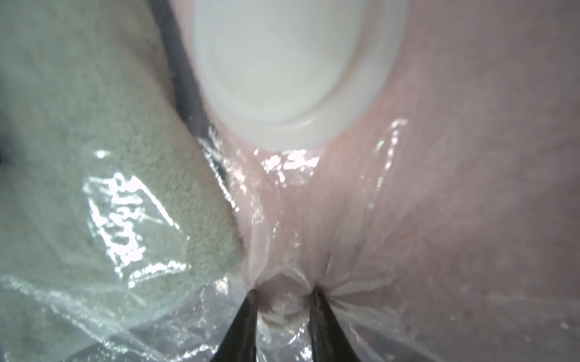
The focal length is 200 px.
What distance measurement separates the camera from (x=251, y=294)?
8.6 cm

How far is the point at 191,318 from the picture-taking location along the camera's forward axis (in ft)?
0.364

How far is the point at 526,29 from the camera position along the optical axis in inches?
2.49

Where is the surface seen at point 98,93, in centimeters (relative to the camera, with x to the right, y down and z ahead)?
(-5.2, -2.3, 5.7)

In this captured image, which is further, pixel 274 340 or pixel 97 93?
pixel 274 340

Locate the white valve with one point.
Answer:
(283, 62)

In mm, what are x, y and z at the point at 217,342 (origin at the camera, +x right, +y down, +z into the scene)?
(-37, 84, 114)

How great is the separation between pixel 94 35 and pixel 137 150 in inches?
1.15

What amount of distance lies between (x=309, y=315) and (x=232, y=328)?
42mm

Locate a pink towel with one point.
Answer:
[455,187]

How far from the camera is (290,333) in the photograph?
104 mm

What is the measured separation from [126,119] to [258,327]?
103mm

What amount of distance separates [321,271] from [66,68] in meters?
0.111

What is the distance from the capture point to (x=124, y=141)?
0.060 metres

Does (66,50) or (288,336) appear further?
(288,336)

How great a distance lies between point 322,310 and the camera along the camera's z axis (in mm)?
78

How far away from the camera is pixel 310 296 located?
9.7 cm

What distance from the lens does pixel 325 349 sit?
0.212ft
